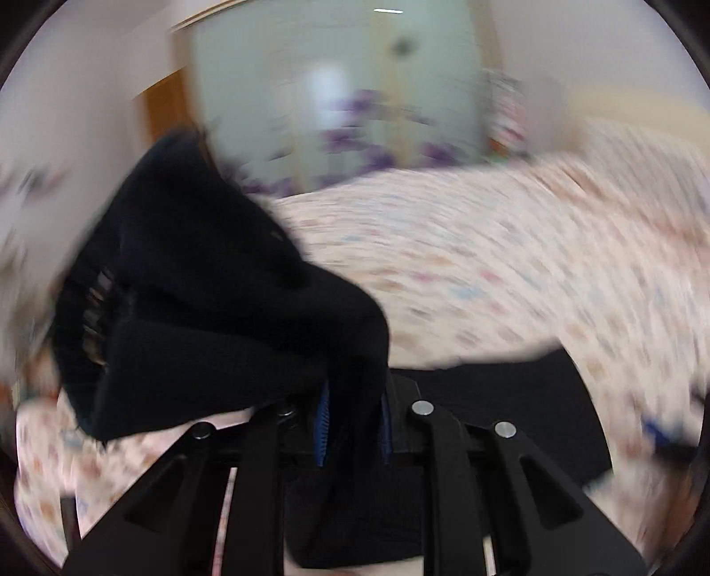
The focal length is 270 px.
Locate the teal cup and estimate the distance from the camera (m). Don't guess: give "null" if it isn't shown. null
